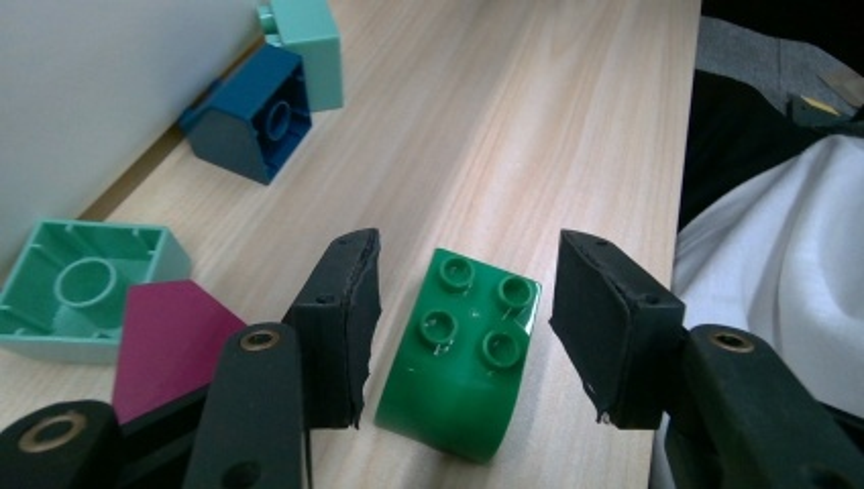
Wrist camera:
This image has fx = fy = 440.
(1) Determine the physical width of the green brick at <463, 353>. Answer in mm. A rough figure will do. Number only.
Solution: 31
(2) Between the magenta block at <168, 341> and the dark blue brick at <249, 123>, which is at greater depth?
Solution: dark blue brick
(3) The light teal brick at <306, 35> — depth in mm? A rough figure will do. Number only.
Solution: 144
